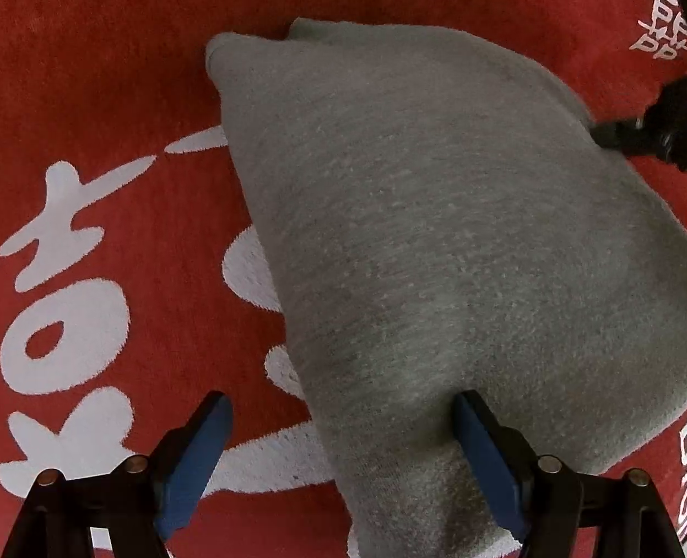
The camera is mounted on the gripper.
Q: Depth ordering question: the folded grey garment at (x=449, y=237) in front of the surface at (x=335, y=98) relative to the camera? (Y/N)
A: Y.
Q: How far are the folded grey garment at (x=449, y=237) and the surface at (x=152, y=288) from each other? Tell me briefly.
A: Approximately 16.9 centimeters.
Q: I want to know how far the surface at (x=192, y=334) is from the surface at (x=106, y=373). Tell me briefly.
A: I get 6.8 centimeters.
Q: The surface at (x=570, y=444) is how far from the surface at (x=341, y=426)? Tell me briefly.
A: 8.9 centimeters or so.
